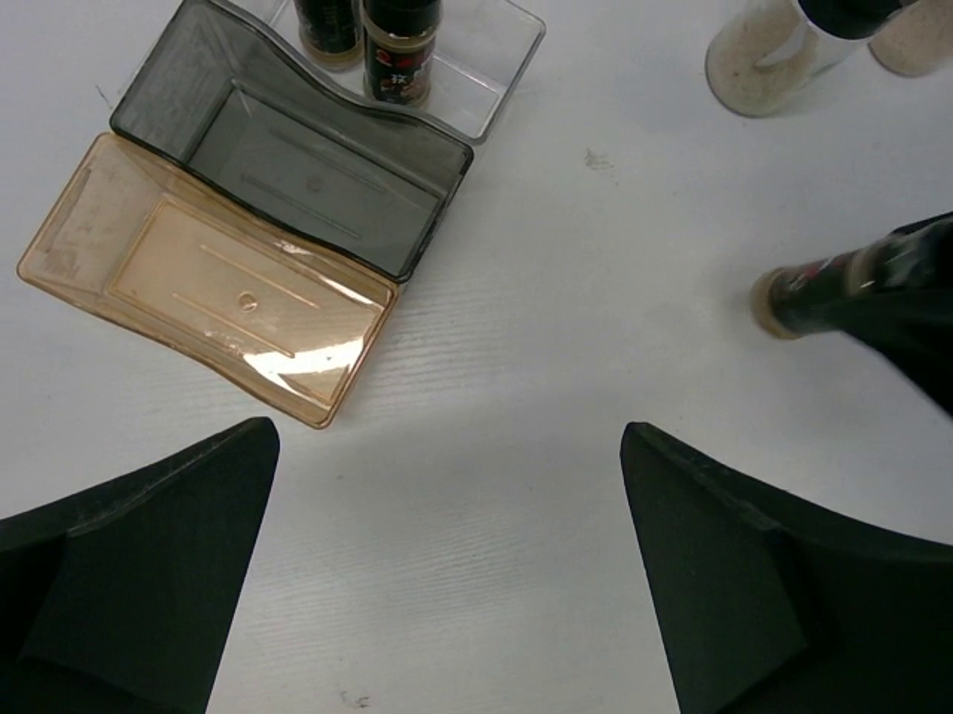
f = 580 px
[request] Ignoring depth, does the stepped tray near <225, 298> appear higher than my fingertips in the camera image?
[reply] yes
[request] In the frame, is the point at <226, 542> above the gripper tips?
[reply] no
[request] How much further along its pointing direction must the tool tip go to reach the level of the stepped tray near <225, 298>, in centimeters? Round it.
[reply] roughly 16 centimeters
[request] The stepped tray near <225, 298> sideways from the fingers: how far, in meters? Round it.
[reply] 0.14 meters to the left
